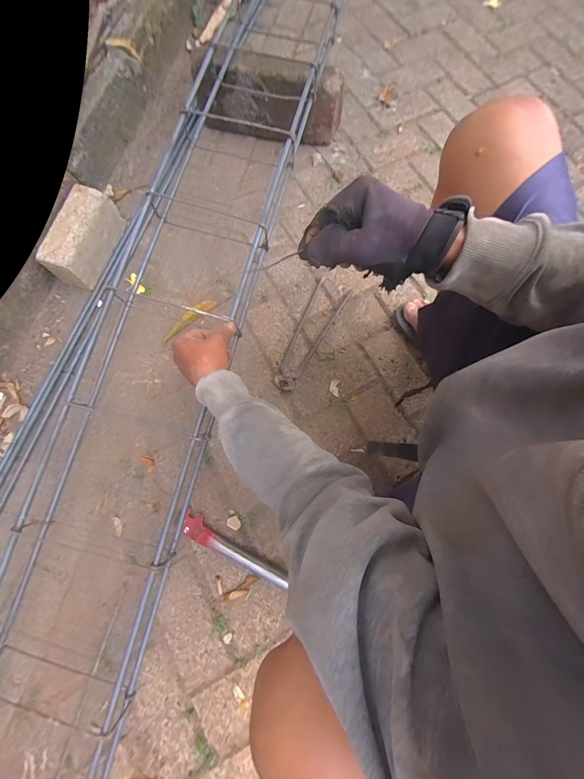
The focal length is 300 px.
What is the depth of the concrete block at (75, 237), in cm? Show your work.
Edge pixels: (106, 195), (60, 280)
Physical size ≈ 22.8 cm
Size in pixels = sqrt((106 - 60)^2 + (280 - 195)^2) = 97 px
Distance = focal length * physical size / size in pixels = 300 * 22.8 / 97 = 70.5 cm
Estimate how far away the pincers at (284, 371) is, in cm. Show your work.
Edge pixels: (350, 289), (287, 391)
Physical size ≈ 28.2 cm
Size in pixels = sqrt((350 - 287)^2 + (391 - 289)^2) = 120 px
Distance = focal length * physical size / size in pixels = 300 * 28.2 / 120 = 70.5 cm
